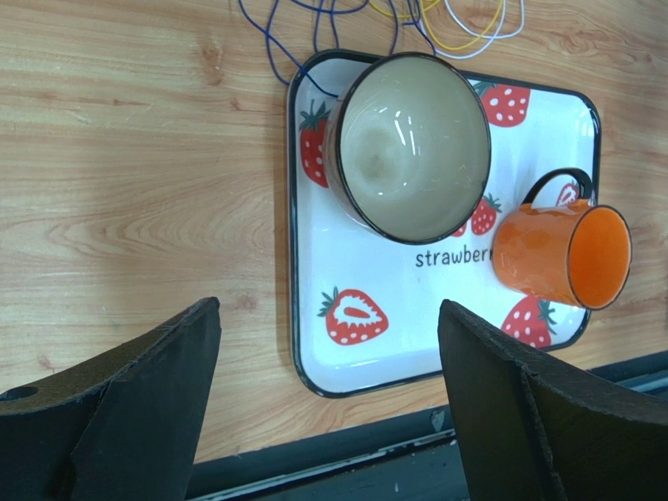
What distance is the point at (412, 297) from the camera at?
Approximately 39.8 centimetres.
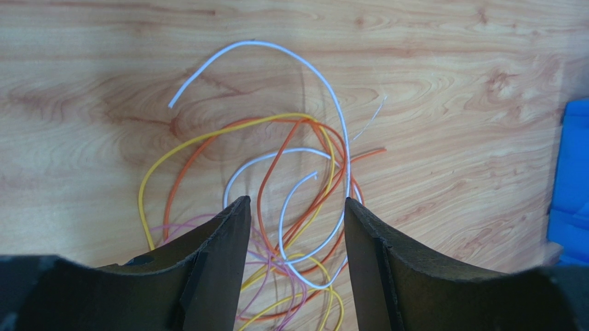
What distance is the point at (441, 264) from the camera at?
Approximately 7.1 centimetres.
